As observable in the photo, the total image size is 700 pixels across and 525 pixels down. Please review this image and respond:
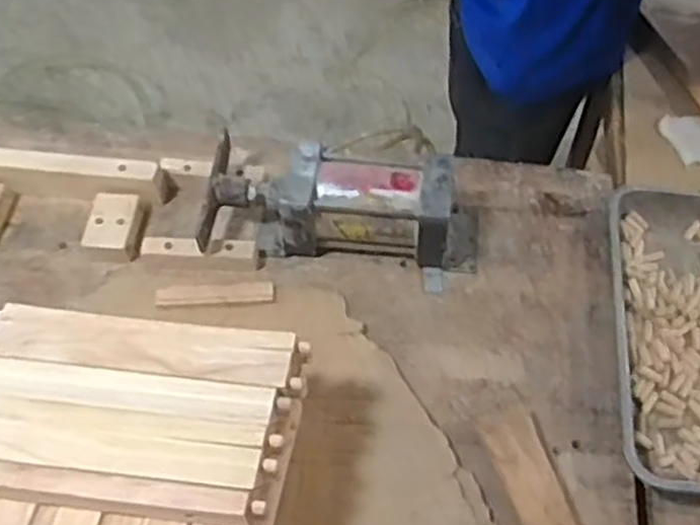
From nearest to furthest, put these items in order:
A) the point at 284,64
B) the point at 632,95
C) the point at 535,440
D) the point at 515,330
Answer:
the point at 535,440
the point at 515,330
the point at 632,95
the point at 284,64

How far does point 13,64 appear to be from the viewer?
2.317 metres

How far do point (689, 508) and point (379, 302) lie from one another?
1.316 ft

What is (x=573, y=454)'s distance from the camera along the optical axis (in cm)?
77.6

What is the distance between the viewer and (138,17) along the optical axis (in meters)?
2.442

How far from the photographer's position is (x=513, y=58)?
104.0 cm

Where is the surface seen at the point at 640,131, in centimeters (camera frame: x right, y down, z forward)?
(40.4, -18.3, 105.0)

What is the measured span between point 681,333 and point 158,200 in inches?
24.90

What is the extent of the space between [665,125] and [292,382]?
690mm

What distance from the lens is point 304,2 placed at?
2532 mm

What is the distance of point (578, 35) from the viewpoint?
105.1 cm

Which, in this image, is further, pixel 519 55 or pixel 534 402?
pixel 519 55

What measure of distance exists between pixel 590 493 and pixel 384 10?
6.612ft

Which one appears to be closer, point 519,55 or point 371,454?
point 371,454

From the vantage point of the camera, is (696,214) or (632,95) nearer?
(696,214)

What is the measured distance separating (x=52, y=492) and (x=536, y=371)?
0.488m

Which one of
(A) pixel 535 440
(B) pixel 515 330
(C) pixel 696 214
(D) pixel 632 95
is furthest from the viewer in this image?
(D) pixel 632 95

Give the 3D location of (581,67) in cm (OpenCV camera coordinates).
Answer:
(33.4, -28.0, 109.9)

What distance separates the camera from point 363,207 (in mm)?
861

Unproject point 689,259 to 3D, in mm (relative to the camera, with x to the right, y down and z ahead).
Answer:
(421, -4, 922)

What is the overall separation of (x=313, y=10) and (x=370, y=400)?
6.486ft

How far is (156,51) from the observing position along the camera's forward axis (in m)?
2.298

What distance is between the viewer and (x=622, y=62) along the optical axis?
113.1 cm
